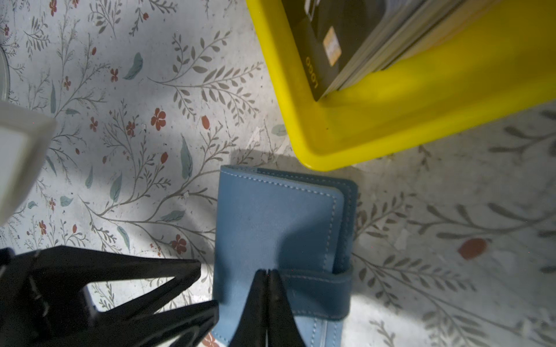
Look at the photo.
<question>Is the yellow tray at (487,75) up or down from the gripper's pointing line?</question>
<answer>Up.</answer>
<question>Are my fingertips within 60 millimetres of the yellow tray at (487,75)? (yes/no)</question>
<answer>No.</answer>
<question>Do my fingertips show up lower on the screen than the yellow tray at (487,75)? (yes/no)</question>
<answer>Yes.</answer>
